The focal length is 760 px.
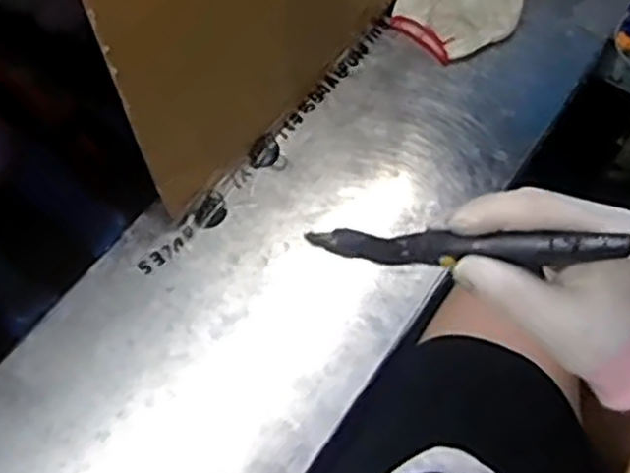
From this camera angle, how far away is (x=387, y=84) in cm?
71.3

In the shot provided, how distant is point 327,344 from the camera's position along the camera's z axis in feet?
1.983

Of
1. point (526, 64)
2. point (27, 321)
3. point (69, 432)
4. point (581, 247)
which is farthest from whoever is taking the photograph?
point (526, 64)

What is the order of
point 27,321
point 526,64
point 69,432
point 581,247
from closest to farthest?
point 581,247 → point 69,432 → point 27,321 → point 526,64

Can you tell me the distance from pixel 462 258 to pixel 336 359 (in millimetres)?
261

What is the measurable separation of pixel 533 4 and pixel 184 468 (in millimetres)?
545

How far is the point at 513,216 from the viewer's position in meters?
0.336

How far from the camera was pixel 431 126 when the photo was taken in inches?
27.33

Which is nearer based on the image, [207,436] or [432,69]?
[207,436]

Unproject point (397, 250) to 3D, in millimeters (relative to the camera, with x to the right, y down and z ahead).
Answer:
(40, 6, 369)

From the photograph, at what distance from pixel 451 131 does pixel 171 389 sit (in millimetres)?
332

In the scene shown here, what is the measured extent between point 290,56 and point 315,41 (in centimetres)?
3.9

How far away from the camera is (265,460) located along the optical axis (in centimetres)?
57.1

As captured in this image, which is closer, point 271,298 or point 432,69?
point 271,298

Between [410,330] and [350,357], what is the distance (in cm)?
5.8

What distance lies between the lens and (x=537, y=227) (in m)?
0.335

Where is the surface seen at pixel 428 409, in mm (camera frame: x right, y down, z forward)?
(89, 135, 613)

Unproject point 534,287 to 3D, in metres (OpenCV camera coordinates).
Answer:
(0.098, 0.022, 0.342)

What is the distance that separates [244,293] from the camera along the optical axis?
2.040 ft

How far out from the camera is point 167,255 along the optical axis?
24.85 inches

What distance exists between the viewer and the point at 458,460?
1.442 ft

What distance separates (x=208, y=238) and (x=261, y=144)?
100mm
